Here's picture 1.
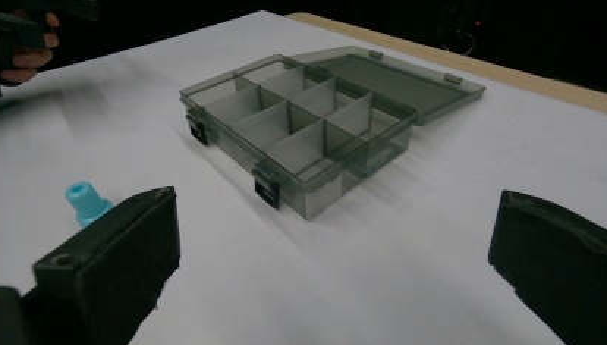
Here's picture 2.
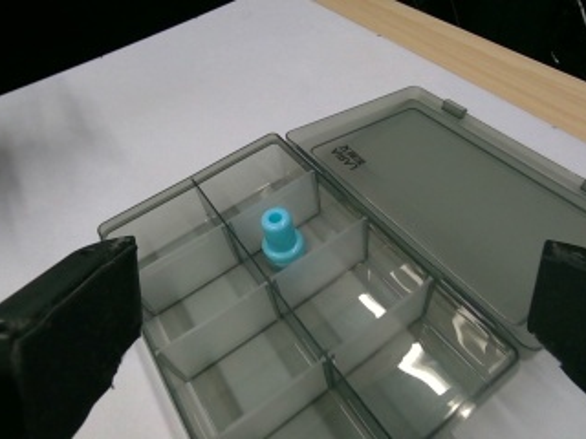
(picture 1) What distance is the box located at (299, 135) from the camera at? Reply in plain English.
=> From where the picture was taken, the box located at (299, 135) is about 25.5 centimetres away.
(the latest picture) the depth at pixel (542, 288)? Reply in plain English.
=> The estimated depth of pixel (542, 288) from the camera is 8.4 centimetres.
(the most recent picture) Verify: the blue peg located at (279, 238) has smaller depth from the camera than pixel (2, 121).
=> yes
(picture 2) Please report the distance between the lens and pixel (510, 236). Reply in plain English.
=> The depth at pixel (510, 236) is 24.0 centimetres.
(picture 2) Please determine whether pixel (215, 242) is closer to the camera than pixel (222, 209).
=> yes
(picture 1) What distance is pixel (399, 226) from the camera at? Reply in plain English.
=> The z-distance from the camera to pixel (399, 226) is 23.0 centimetres.
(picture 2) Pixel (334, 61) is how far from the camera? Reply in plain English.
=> From the lens, pixel (334, 61) is about 39.4 centimetres away.
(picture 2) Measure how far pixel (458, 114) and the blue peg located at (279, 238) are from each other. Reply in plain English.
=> Going straight from pixel (458, 114) to the blue peg located at (279, 238) covers 18.4 centimetres.
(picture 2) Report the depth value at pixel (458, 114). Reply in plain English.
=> Pixel (458, 114) has a depth from the camera of 30.9 centimetres.
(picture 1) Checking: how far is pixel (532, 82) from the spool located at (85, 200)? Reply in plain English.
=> The actual distance between pixel (532, 82) and the spool located at (85, 200) is close to 49.2 centimetres.
